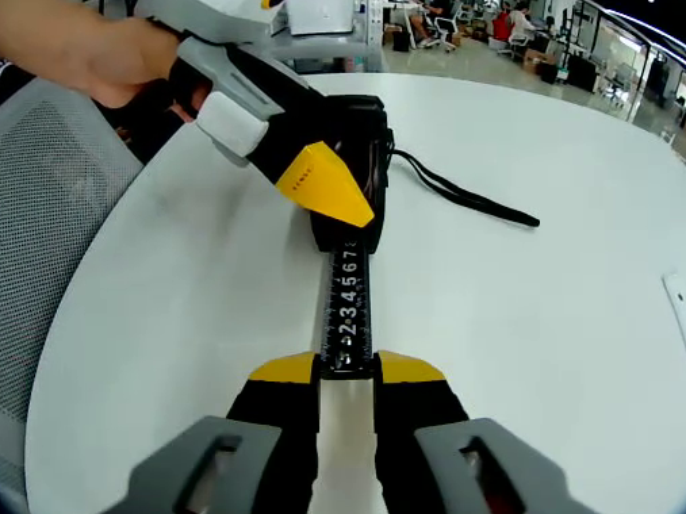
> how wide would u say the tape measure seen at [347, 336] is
approximately 2.1 centimeters
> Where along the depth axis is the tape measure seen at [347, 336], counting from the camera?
approximately 12.1 centimeters
